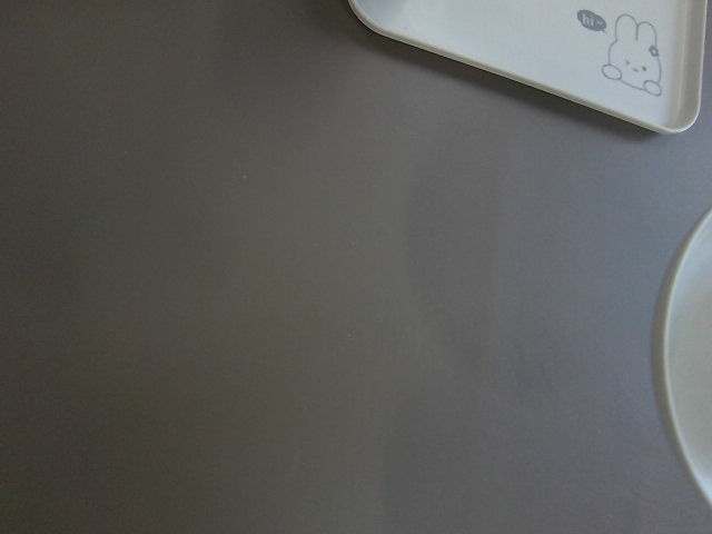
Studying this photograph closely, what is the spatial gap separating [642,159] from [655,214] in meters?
0.045

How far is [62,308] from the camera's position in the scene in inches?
11.41

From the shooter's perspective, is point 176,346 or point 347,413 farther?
point 347,413

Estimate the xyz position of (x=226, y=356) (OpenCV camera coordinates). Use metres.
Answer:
(-0.078, 0.052, 0.312)

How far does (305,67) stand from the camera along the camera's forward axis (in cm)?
34.3

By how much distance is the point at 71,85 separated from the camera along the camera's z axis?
302 mm

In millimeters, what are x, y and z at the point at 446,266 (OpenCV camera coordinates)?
(62, -3, 358)

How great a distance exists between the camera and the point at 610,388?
385 mm

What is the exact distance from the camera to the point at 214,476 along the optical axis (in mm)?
303

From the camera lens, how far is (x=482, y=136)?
376 mm

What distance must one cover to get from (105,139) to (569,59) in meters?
0.340

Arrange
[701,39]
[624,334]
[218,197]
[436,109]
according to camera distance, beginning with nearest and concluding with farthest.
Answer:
[218,197] < [436,109] < [624,334] < [701,39]

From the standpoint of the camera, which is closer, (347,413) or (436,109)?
(347,413)

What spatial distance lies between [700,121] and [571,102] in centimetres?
13.1

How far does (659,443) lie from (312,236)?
1.006 ft

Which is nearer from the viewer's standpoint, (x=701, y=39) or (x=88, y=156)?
(x=88, y=156)

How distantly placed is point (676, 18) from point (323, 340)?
409 millimetres

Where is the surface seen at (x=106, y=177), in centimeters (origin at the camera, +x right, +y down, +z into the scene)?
(-14.6, -5.4, 30.3)

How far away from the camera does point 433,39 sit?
0.371m

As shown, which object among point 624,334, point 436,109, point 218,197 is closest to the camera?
point 218,197

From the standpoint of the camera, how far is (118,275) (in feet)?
0.983

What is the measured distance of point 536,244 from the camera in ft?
1.247

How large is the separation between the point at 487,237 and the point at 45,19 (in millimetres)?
310
